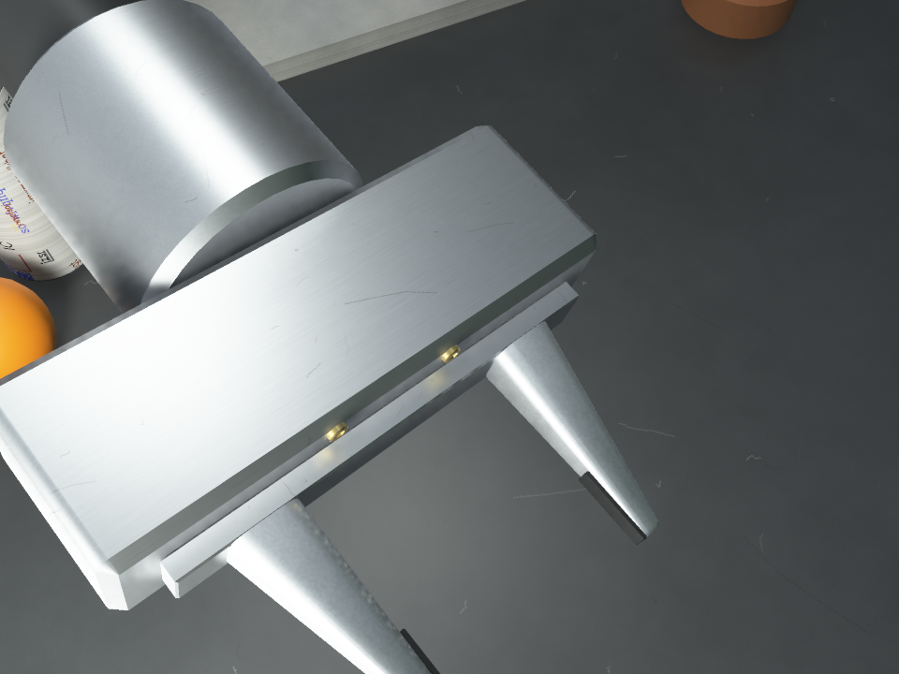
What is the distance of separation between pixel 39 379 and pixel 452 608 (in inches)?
11.09

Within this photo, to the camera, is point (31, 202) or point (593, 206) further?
point (593, 206)

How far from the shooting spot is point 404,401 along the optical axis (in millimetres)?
212

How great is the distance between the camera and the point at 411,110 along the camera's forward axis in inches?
22.47

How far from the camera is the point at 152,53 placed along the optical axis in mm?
209

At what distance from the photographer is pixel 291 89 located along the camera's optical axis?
57.8cm

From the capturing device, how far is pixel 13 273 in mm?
509

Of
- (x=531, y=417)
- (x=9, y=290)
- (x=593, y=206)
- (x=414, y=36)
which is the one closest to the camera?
(x=531, y=417)

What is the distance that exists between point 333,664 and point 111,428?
0.265 m

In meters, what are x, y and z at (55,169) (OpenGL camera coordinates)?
(-0.091, 0.039, -0.211)

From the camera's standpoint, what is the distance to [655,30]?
23.92 inches

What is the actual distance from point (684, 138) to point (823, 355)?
0.162 meters

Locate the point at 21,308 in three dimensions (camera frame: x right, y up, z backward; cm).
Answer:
(-20.9, 1.4, -44.2)

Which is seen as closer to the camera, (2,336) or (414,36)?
(2,336)

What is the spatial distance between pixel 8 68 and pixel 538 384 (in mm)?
156

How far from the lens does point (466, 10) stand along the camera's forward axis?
1.979 ft

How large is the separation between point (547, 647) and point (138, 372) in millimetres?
287

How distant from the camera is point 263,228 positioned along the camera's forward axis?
8.31 inches

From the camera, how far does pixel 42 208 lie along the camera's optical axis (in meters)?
0.226

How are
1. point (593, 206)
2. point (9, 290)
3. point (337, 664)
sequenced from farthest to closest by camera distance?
point (593, 206), point (9, 290), point (337, 664)

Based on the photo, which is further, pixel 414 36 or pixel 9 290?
pixel 414 36

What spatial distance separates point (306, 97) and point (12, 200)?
199 millimetres

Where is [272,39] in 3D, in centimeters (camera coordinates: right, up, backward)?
(-11.3, 18.9, -57.6)
